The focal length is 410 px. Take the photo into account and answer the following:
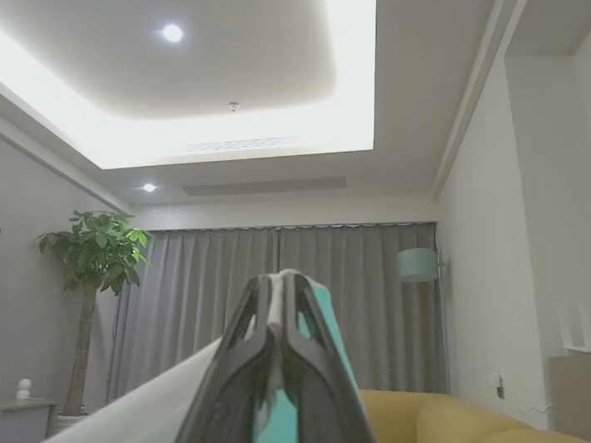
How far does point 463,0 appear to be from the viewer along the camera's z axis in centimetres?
190.0

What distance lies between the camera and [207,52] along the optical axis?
7.833 feet

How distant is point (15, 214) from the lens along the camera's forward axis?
109.30 inches

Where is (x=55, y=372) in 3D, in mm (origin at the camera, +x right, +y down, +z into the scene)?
(-1839, 1151, 2935)

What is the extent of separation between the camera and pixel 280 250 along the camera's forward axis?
3.825m

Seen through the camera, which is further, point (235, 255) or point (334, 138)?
point (235, 255)

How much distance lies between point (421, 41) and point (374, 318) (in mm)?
2185

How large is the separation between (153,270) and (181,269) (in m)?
0.286

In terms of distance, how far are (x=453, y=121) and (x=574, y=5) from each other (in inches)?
45.28

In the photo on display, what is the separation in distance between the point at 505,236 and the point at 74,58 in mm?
2559

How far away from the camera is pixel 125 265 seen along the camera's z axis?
3.254 metres

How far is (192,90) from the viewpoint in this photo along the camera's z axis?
2.706 meters

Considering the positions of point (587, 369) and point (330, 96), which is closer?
point (587, 369)

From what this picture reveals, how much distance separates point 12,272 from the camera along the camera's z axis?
2688 mm

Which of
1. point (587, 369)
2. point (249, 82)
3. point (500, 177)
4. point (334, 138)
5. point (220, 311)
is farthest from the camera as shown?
point (220, 311)

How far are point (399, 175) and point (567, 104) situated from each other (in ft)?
5.717

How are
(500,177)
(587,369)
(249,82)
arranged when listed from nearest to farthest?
(587,369), (500,177), (249,82)

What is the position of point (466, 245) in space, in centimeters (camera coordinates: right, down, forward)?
(104.8, 15.0, 255.9)

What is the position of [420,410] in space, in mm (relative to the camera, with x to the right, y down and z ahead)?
(715, 1083, 2294)

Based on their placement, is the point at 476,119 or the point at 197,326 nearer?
the point at 476,119

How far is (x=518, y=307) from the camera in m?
1.684

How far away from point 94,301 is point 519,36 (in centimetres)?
332.8

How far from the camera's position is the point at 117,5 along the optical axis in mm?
2078
